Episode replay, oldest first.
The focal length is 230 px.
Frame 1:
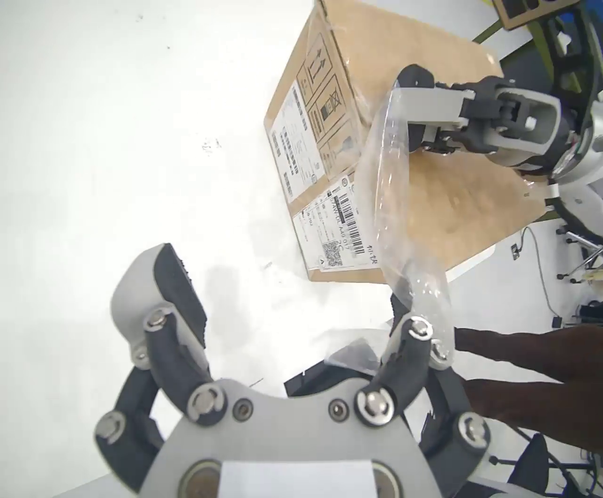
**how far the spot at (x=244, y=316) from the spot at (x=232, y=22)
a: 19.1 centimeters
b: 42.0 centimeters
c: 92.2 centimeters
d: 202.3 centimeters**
b

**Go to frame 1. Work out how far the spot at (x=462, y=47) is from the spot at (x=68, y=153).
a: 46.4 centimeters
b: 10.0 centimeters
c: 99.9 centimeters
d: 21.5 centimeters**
a

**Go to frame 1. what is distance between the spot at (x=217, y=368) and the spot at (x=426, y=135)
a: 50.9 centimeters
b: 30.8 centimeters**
b

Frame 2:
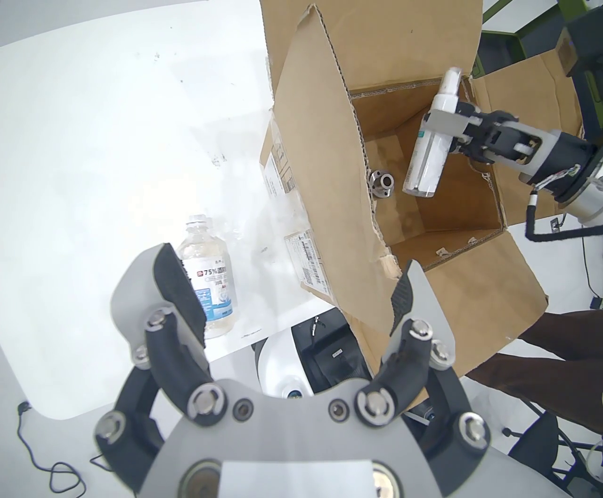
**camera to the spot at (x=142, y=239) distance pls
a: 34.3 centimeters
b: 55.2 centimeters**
a

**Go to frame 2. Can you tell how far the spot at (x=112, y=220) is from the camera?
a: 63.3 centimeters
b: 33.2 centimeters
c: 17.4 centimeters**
b

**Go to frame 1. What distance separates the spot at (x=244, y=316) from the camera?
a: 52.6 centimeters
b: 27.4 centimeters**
b

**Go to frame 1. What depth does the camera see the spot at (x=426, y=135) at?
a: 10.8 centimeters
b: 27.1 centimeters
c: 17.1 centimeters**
c

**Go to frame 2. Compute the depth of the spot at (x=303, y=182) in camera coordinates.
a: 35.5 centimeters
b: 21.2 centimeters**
b

